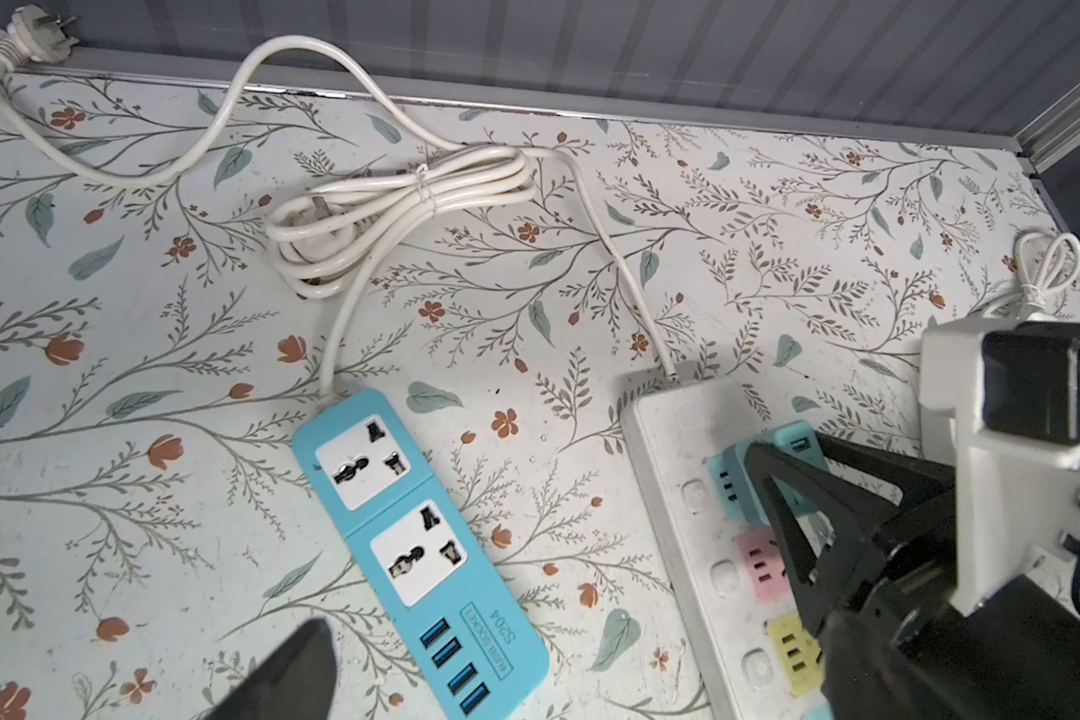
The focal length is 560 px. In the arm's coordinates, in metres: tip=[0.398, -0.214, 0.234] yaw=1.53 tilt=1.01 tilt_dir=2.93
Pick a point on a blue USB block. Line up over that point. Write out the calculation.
Blue USB block: pixel (448, 601)
Where the gripper would land: (465, 668)
Offset right in the picture ≈ -0.010 m
Offset up in the picture ≈ 0.026 m
Picture right, in the arm's axes = (cos(yaw), sin(yaw)) = (cos(1.53), sin(1.53)) = (0.041, 0.999)
Picture up, in the arm's axes = (-sin(yaw), cos(yaw)) = (-0.999, 0.041)
Move = offset right × picture right + offset up × picture up = -0.010 × (0.041, 0.999) + 0.026 × (-0.999, 0.041) = (-0.026, -0.009) m
Goal = tip + move = (0.398, -0.214) + (-0.026, -0.009) = (0.372, -0.223) m
Length of the move = √((-0.026)² + (-0.009)²) = 0.028 m
Lined up before the move (within 0.02 m)? 0.028 ≥ 0.02, so no
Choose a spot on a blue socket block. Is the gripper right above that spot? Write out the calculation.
Blue socket block: pixel (792, 437)
Where the gripper would land: (465, 668)
Offset right in the picture ≈ 0.143 m
Offset up in the picture ≈ 0.090 m
Picture right, in the arm's axes = (cos(yaw), sin(yaw)) = (cos(1.53), sin(1.53)) = (0.041, 0.999)
Picture up, in the arm's axes = (-sin(yaw), cos(yaw)) = (-0.999, 0.041)
Move = offset right × picture right + offset up × picture up = 0.143 × (0.041, 0.999) + 0.090 × (-0.999, 0.041) = (-0.084, 0.147) m
Goal = tip + move = (0.398, -0.214) + (-0.084, 0.147) = (0.314, -0.067) m
Length of the move = √((-0.084)² + 0.147²) = 0.169 m
Lined up (within 0.02 m)? 0.169 ≥ 0.02, so no
